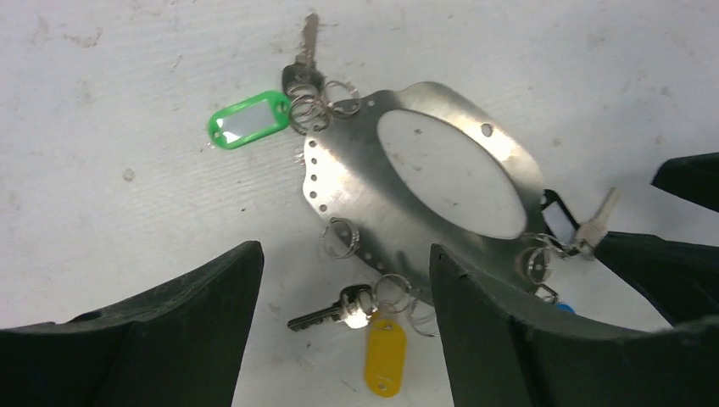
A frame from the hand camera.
[request] In the real world, how long is the green-tagged key? I need it in m. Roughly is fine.
[reply] 0.05 metres
[request] How wide does the hand have to open to take the green-tagged key? I need it in m. Roughly is fine.
[reply] 0.02 metres
[request] need distance the green-tagged key located at (246, 122) to the yellow tag located at (382, 365)
I need it in m. Roughly is fine.
[reply] 0.16 metres
